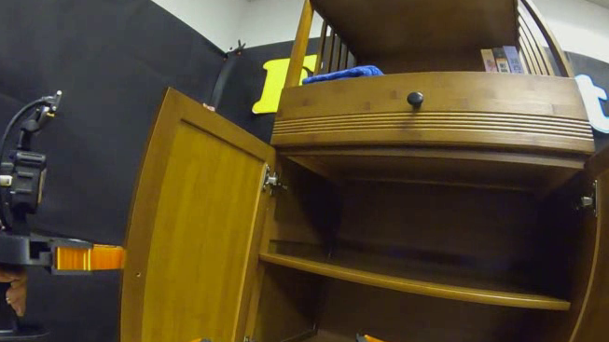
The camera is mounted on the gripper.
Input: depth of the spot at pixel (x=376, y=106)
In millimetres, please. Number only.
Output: 492
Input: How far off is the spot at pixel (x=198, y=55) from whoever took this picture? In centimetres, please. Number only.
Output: 125.9
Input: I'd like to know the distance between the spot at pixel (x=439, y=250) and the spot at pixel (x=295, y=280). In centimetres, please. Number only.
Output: 38.1
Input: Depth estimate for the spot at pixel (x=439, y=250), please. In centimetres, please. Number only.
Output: 68.9
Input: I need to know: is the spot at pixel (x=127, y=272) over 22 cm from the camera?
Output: Yes.
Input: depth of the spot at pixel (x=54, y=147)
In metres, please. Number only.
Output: 0.659
